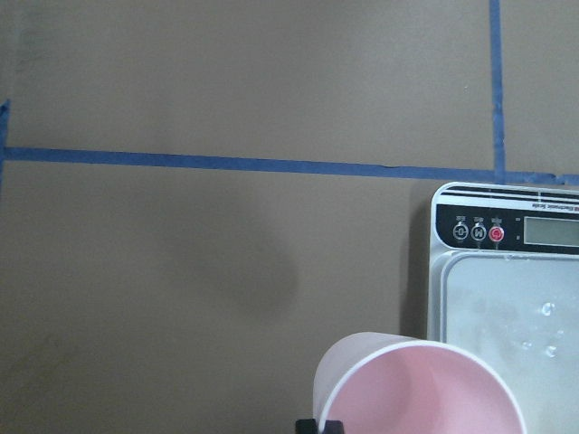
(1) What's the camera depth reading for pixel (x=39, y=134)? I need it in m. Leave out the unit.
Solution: 0.323
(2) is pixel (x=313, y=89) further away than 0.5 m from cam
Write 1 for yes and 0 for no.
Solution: 0
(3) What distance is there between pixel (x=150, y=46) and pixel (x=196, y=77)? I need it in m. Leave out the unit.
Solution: 0.044
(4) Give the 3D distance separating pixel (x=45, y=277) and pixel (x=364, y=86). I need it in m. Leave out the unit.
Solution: 0.292
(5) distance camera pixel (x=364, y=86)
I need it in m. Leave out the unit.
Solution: 0.352
